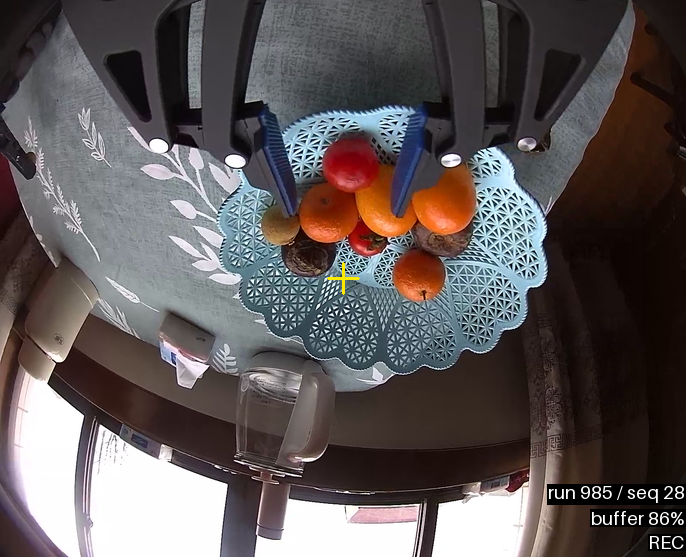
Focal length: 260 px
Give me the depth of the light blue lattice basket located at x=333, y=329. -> Roughly 24.3 cm from the viewpoint.
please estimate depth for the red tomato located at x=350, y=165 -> Close to 12.3 cm.
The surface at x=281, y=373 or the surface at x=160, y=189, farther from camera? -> Probably the surface at x=281, y=373.
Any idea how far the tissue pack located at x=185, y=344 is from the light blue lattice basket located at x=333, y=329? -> Around 26.4 cm, point to point.
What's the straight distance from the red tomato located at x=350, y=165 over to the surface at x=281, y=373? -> Best guess: 34.2 cm.
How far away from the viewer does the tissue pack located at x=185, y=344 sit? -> Estimated at 34.6 cm.
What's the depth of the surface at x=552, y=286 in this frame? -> That's 83.7 cm.
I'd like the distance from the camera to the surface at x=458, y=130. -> The surface at x=458, y=130 sits about 6.1 cm away.
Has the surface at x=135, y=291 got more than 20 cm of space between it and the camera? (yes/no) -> Yes
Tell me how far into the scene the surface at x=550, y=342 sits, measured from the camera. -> The surface at x=550, y=342 sits about 63.1 cm away.
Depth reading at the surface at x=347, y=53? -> Depth: 10.5 cm.
